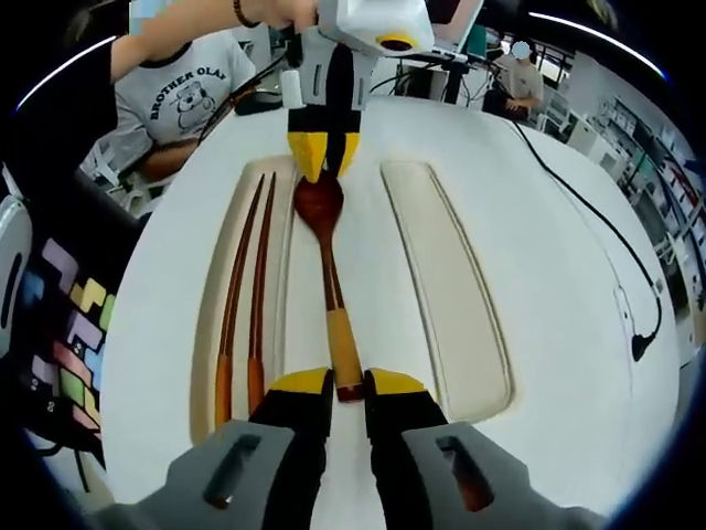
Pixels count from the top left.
Estimate depth: the spot at pixel (472, 91). Give it in metres. Leave out the unit.
=> 1.212
I'd like to know which is nearer the camera: the spot at pixel (399, 331) or the spot at pixel (287, 209).
=> spot at pixel (399, 331)
Which one is more distant from the lens: the spot at pixel (339, 254) or the spot at pixel (276, 180)?
=> spot at pixel (276, 180)
Compute the depth of the spot at pixel (245, 191) in camera coordinates. Give it in metres. Leave out the unit.
=> 0.202
